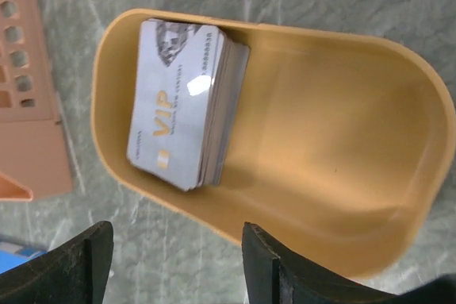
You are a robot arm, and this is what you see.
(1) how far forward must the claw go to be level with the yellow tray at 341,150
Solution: approx. 4 centimeters
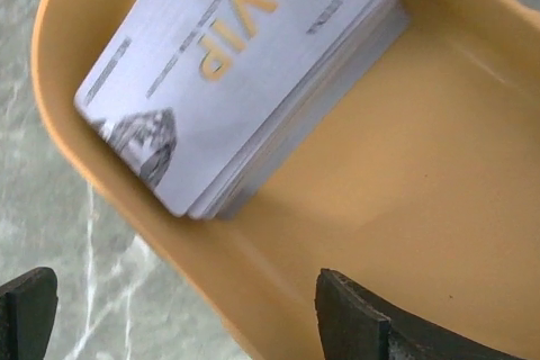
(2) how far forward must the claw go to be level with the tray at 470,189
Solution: approx. 2 centimeters
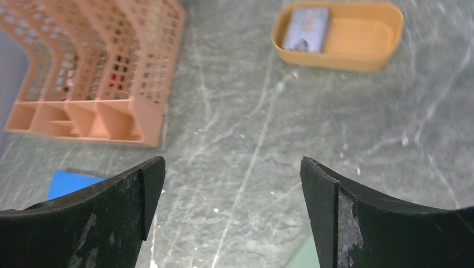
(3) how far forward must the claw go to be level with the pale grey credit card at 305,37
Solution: approx. 30 centimeters
